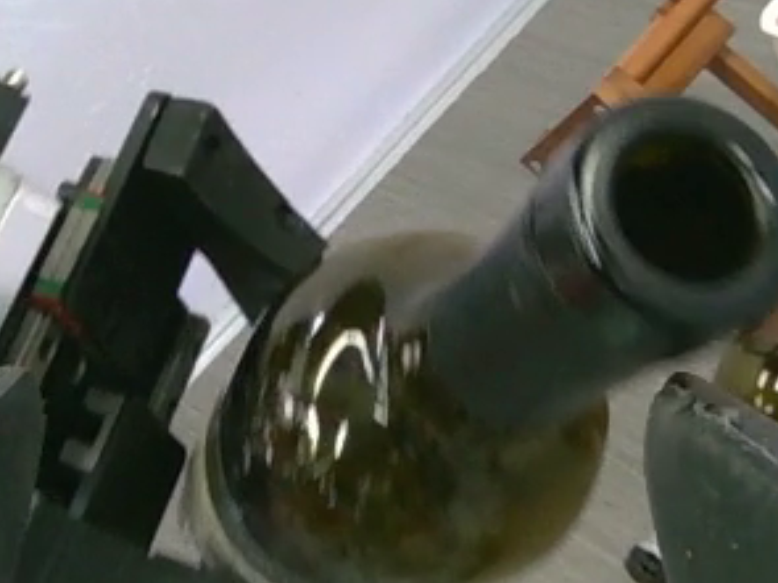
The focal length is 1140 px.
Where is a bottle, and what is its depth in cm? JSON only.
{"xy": [396, 462], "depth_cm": 20.2}
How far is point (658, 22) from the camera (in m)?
0.549
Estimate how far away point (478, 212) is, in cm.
83.6
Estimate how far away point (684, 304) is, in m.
0.130
